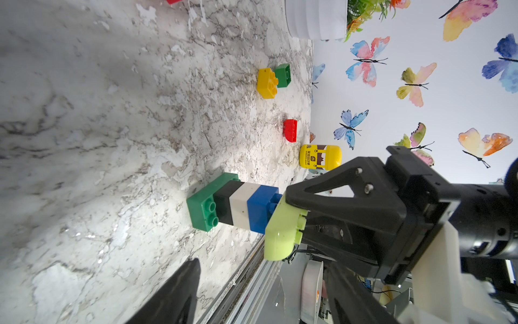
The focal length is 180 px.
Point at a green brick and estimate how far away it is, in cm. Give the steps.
Position in the image: (200, 201)
Endpoints: (194, 227), (220, 175)
Span in pixels = √((220 - 194)² + (227 - 175)²) = 58 px
Physical span ≈ 5.9 cm
Depth = focal length · physical span / span in pixels = 180 · 5.9 / 58 = 18.3 cm
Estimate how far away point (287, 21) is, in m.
0.373
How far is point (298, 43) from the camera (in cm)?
47.0
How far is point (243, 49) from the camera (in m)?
0.238
